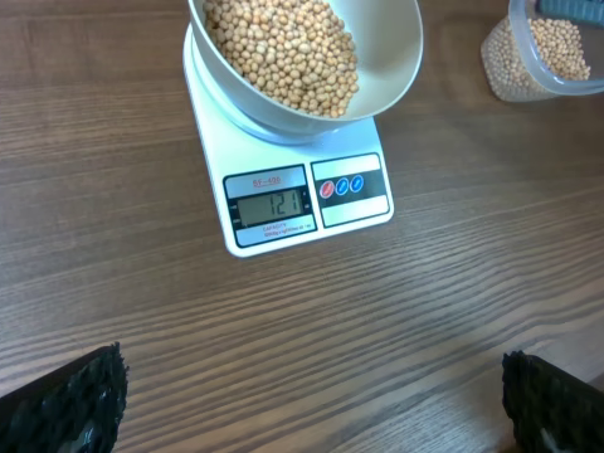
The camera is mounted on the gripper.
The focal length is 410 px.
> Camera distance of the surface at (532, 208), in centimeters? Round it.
44 cm
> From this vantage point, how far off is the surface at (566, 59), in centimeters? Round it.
45 cm
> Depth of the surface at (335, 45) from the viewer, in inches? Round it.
13 in
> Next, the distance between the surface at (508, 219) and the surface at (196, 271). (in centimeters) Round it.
33 cm
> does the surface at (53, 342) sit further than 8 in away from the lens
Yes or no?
yes
